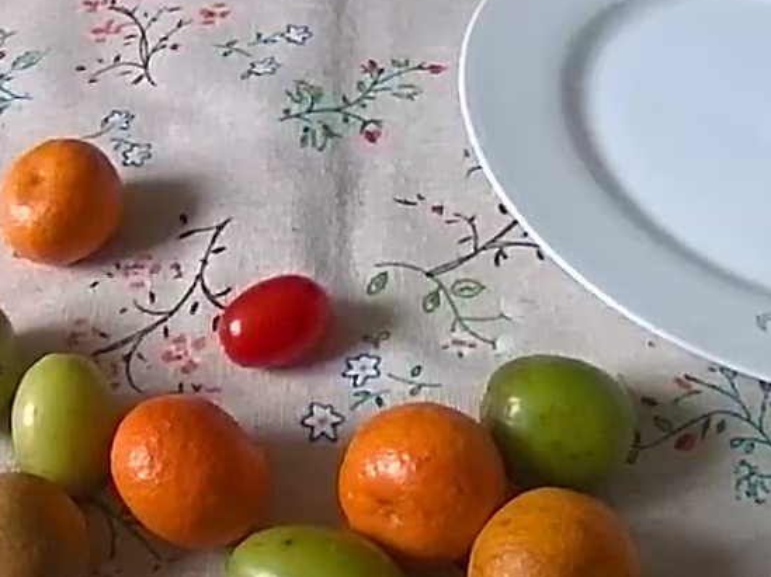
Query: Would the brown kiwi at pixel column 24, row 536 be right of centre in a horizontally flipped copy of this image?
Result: yes
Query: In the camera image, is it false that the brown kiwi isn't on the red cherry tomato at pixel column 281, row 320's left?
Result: yes
